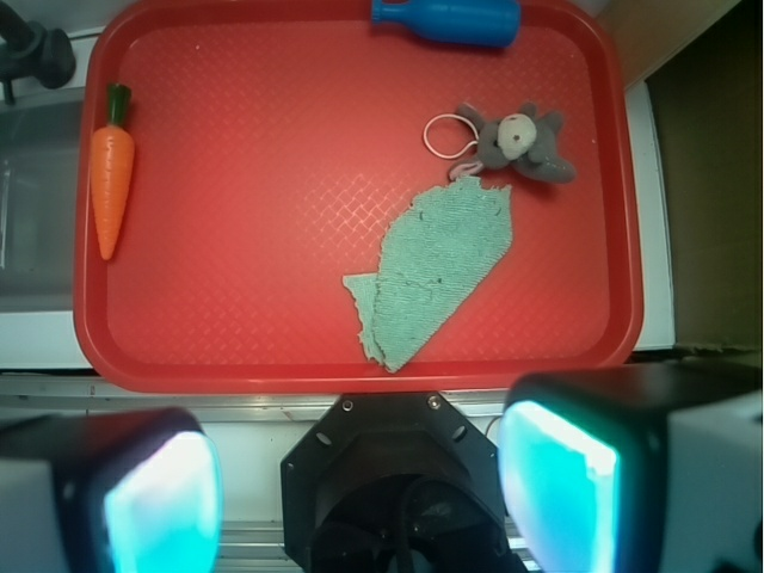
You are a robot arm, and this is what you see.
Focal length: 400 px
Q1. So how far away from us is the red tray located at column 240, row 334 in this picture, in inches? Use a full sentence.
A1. The red tray located at column 240, row 334 has a depth from the camera of 11.5 in.

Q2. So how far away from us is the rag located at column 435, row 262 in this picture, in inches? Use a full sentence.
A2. The rag located at column 435, row 262 has a depth from the camera of 11.4 in.

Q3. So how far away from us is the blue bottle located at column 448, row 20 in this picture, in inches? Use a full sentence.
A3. The blue bottle located at column 448, row 20 has a depth from the camera of 11.1 in.

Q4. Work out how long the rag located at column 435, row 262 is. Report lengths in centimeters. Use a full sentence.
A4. Tip to tip, the rag located at column 435, row 262 measures about 14.8 cm.

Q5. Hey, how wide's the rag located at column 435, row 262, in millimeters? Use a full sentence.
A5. To fit around the rag located at column 435, row 262, the fingers should spread 77 mm.

